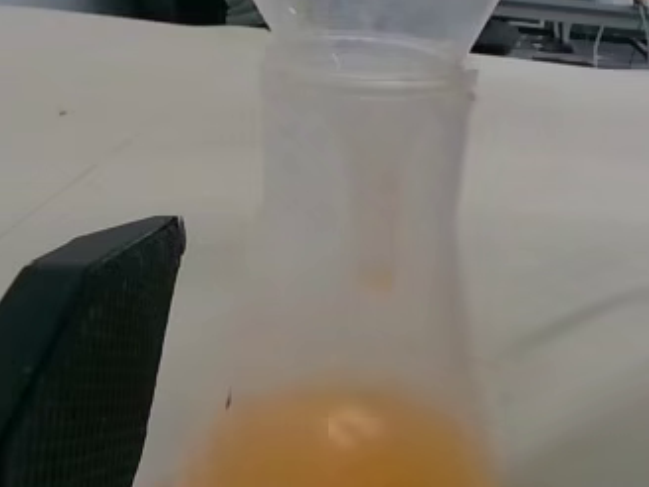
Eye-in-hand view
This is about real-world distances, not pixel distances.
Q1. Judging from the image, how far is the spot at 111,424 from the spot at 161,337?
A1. 20 millimeters

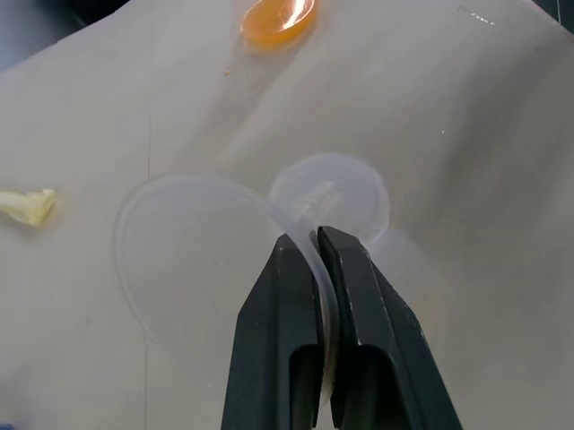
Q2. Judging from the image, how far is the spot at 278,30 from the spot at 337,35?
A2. 77 millimeters

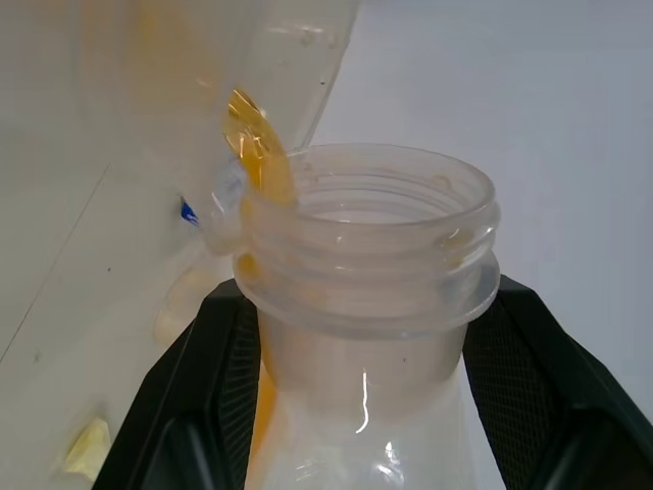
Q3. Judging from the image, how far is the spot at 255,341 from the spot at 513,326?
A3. 47 millimeters

